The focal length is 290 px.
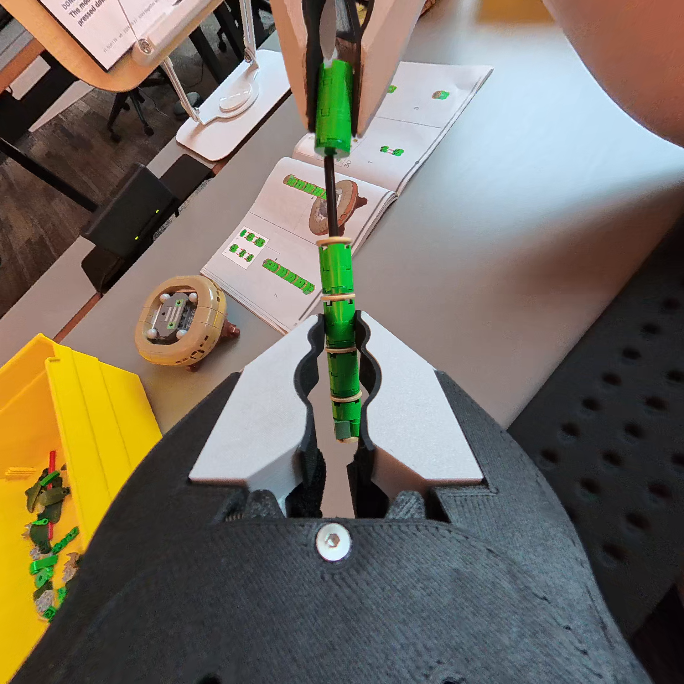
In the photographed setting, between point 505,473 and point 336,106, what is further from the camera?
point 336,106

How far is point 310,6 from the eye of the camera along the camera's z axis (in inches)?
4.27

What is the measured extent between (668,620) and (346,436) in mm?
226

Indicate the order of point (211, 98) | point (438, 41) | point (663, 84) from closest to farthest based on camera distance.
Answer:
1. point (663, 84)
2. point (438, 41)
3. point (211, 98)

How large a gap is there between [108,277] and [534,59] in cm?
61.9

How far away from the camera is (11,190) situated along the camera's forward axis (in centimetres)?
265.8

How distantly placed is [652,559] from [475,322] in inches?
6.67

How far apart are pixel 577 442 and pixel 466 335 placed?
0.338 feet

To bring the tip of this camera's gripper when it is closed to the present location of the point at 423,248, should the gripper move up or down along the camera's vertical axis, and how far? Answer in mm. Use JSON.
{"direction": "up", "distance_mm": 79}

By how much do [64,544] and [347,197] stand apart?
1.537ft

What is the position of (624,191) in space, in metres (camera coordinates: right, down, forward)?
(0.238, -0.127, 0.242)

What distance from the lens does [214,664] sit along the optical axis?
0.125 ft

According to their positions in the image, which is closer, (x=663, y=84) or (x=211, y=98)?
(x=663, y=84)

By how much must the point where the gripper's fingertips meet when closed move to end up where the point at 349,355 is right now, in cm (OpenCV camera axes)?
(0.4, 2.1, -1.2)

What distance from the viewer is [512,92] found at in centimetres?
31.2

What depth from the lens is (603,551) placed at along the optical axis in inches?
6.33

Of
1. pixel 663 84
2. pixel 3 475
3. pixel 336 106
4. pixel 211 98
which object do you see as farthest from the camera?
pixel 211 98

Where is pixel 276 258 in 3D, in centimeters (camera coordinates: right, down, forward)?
(-7.8, -9.9, 34.0)

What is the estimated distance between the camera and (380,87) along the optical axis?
0.115 meters

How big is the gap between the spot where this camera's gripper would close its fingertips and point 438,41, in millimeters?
458

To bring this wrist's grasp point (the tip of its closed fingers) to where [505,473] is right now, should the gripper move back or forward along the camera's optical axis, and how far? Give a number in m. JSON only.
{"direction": "back", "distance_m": 0.088}

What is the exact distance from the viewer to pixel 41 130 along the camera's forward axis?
295.4 cm

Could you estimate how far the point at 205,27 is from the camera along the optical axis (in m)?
2.226

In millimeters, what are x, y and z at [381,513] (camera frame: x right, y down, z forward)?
(30, 131, 219)

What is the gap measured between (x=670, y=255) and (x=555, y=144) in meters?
0.150

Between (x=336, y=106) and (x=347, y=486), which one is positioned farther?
(x=347, y=486)

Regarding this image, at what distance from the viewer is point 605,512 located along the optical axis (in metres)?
0.166
